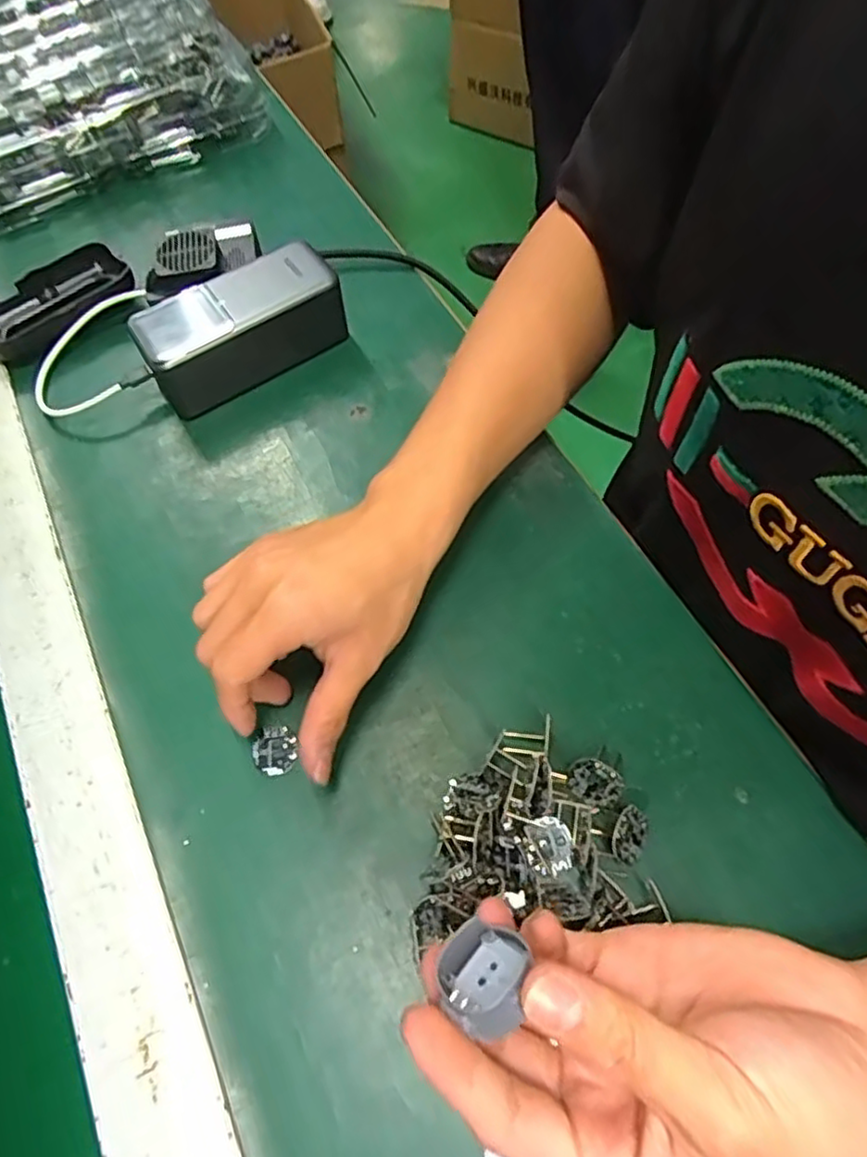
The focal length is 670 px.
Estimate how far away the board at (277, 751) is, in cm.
33.3
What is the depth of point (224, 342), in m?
0.411
